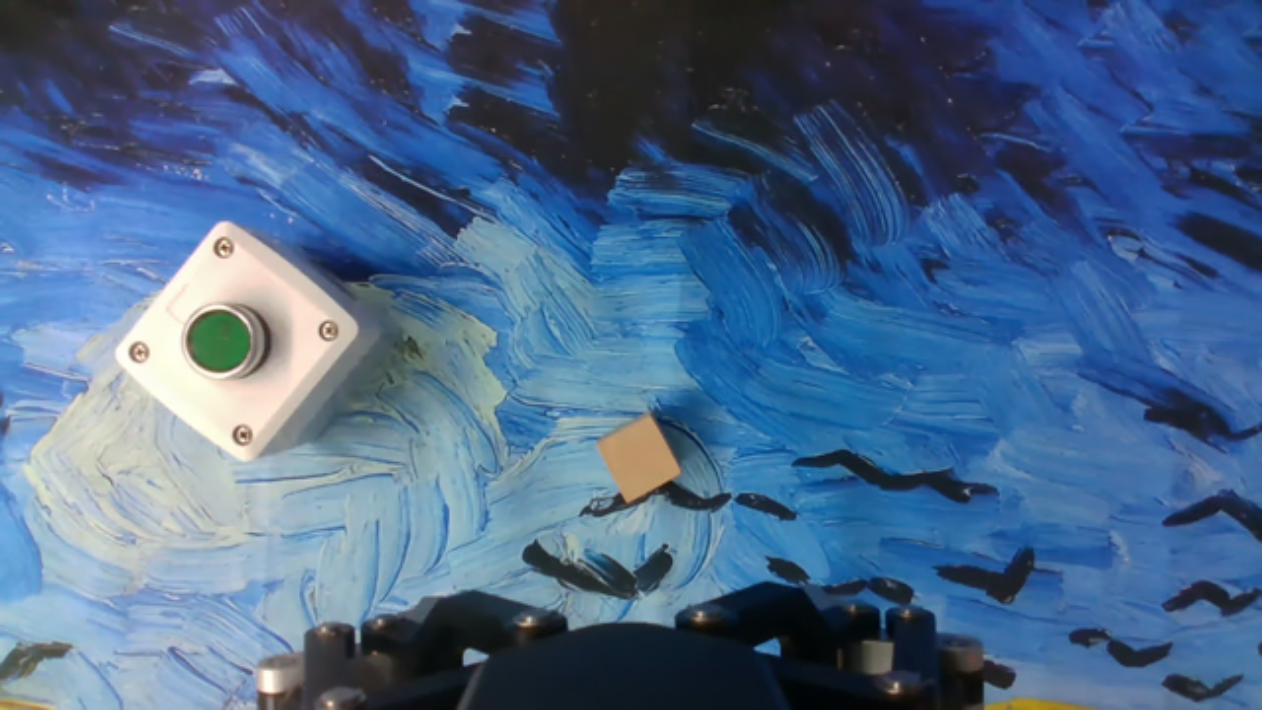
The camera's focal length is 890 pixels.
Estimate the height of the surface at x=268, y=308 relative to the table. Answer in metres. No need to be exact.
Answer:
0.07
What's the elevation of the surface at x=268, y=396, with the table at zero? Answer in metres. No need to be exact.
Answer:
0.07
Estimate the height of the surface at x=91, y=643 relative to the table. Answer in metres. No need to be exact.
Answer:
0.00
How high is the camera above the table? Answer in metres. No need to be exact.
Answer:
0.42
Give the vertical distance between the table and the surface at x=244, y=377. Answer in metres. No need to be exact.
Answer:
0.07
